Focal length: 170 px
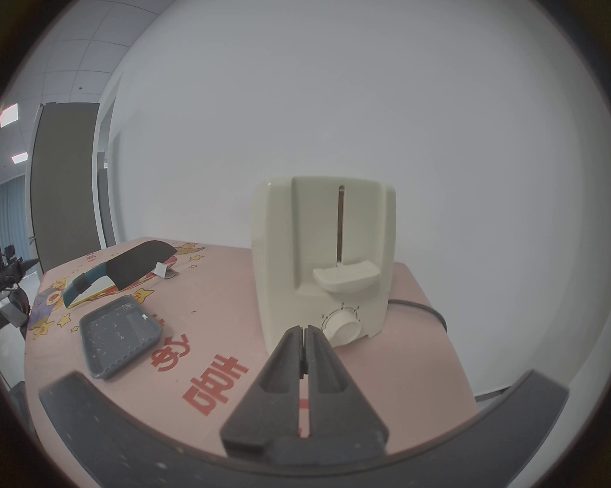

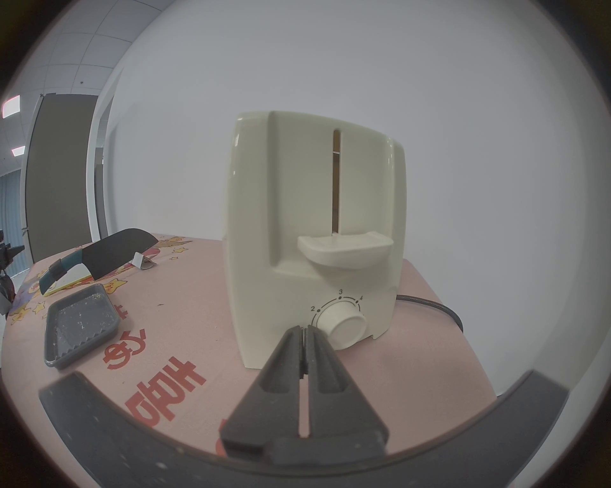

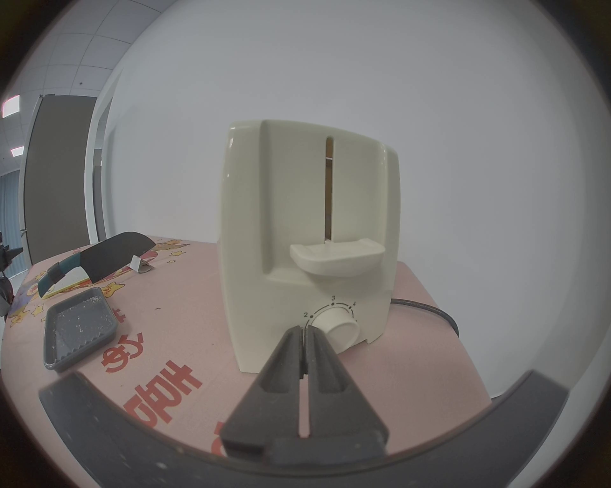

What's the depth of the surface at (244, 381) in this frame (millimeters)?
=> 90 millimetres
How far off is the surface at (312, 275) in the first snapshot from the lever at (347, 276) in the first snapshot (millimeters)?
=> 25 millimetres
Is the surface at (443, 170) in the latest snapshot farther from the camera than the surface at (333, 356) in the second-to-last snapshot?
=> Yes
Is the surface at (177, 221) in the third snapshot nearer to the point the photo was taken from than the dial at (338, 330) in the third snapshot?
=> No
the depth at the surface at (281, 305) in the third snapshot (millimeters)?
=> 86 millimetres
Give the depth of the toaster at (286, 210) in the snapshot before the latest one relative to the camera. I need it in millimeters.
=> 78 millimetres
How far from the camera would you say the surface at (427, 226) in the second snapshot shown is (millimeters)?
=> 293 millimetres
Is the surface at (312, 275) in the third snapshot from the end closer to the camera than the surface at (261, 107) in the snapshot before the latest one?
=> Yes
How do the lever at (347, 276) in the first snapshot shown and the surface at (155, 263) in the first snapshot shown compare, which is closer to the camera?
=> The lever at (347, 276) in the first snapshot shown
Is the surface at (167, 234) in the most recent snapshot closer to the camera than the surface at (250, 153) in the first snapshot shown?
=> No
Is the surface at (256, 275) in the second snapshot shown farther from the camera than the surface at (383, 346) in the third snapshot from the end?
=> No
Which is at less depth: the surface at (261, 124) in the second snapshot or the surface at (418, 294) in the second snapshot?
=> The surface at (261, 124) in the second snapshot
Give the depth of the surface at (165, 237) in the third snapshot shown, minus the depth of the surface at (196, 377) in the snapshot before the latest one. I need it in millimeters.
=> 440 millimetres
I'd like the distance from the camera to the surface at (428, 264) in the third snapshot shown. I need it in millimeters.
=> 307 millimetres
